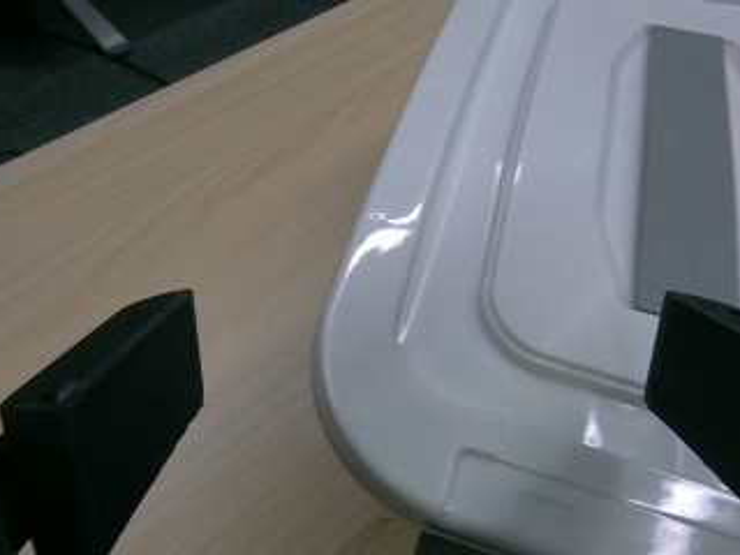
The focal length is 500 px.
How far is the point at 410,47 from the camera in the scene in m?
0.400

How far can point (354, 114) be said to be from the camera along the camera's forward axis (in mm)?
354

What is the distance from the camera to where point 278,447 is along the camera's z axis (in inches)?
9.06

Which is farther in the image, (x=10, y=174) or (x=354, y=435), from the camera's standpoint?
(x=10, y=174)

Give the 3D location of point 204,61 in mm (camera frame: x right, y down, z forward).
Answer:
(-482, -630, 1458)

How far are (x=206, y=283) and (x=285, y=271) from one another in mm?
44

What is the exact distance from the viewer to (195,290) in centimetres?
27.6

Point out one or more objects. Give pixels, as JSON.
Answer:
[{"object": "lid", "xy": [604, 232]}]

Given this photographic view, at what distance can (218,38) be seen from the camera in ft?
4.990

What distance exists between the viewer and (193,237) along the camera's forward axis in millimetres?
295

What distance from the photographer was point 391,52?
0.396 m

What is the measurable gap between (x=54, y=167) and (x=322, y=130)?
0.576ft

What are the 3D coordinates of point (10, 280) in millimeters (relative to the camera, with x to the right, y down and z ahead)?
(-200, 2, 279)

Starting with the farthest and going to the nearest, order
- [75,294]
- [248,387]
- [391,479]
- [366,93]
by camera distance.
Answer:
[366,93] > [75,294] > [248,387] > [391,479]

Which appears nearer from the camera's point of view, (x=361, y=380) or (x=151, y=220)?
(x=361, y=380)

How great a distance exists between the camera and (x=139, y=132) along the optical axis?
1.121 feet

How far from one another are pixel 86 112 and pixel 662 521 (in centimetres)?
156.4

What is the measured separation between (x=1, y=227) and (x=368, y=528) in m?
0.272
